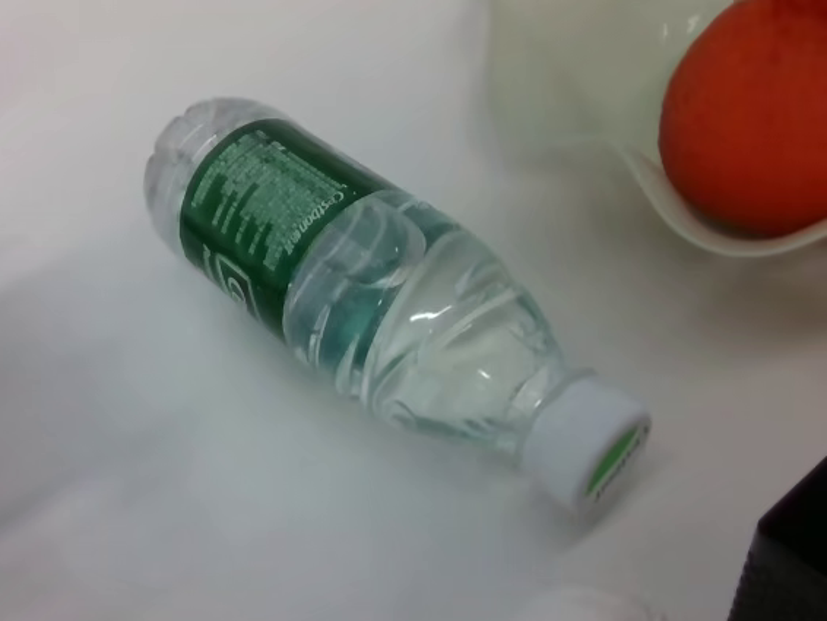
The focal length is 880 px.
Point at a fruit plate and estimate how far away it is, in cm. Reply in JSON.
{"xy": [582, 72], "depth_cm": 31.8}
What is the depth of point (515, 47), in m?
0.311
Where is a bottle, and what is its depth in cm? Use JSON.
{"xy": [383, 295], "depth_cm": 23.5}
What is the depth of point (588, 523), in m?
0.243
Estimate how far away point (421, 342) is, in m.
0.231
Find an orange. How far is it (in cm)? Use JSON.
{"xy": [744, 116], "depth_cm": 24.0}
